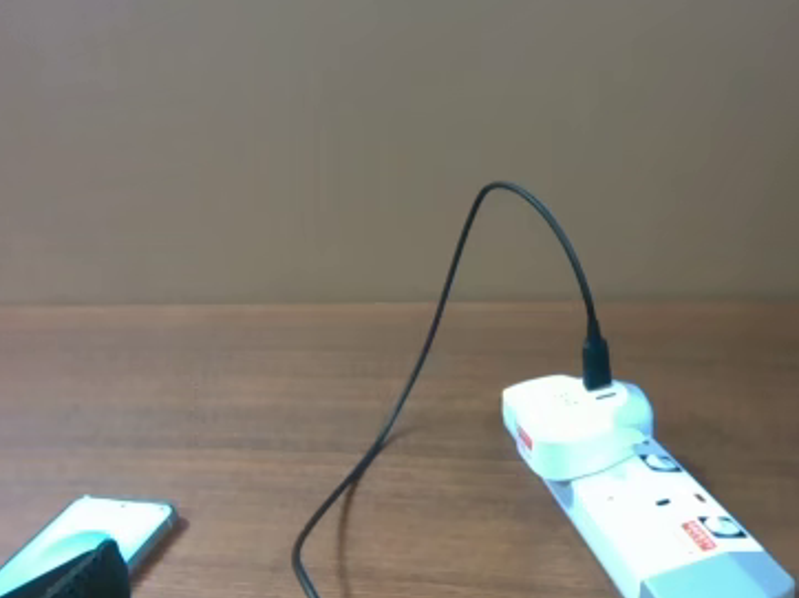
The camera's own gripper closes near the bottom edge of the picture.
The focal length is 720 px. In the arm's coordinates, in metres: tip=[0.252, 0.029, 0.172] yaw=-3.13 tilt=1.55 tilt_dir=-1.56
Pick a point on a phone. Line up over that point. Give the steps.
Phone: at (100, 517)
Where the gripper would land: below the picture
Error right in the picture ≈ -0.221 m
Error up in the picture ≈ 0.240 m
Picture right, in the arm's axes = (cos(yaw), sin(yaw)) = (cos(-3.13), sin(-3.13)) = (-1.000, -0.012)
Picture up, in the arm's axes = (-sin(yaw), cos(yaw)) = (0.012, -1.000)
Move = error right · picture right + error up · picture up = -0.221 · (-1.000, -0.012) + 0.240 · (0.012, -1.000) = (0.224, -0.237) m
New position = tip + move = (0.252, 0.029) + (0.224, -0.237) = (0.476, -0.208) m
Distance to move = √(0.224² + (-0.237)²) = 0.326 m
Lined up to begin with (within 0.02 m)? 0.326 ≥ 0.02, so no
